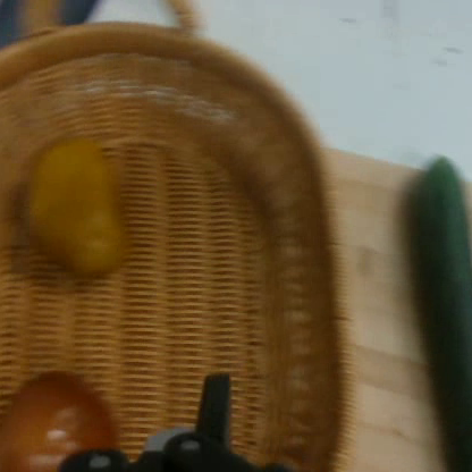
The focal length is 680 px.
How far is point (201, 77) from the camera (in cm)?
45.5
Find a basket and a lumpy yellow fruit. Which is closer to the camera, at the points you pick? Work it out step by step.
Basket: at (224, 288), depth ~ 45.6 cm
Lumpy yellow fruit: at (75, 212), depth ~ 41.3 cm
Compare the depths: 41.3 < 45.6
Answer: lumpy yellow fruit
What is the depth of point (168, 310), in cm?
44.9
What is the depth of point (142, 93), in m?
0.47
